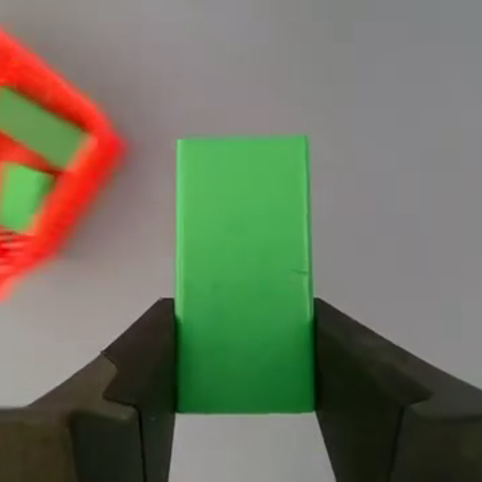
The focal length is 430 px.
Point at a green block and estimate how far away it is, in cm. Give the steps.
Location: (245, 249)
Edge pixels: (241, 139), (246, 413)
Span in the image = √((246 - 241)² + (413 - 139)²) = 274 px
Physical span ≈ 6.1 cm
Depth = focal length · physical span / span in the image = 430 · 6.1 / 274 = 9.6 cm
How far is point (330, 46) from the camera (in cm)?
21.9
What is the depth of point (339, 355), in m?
0.079
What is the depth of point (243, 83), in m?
0.232
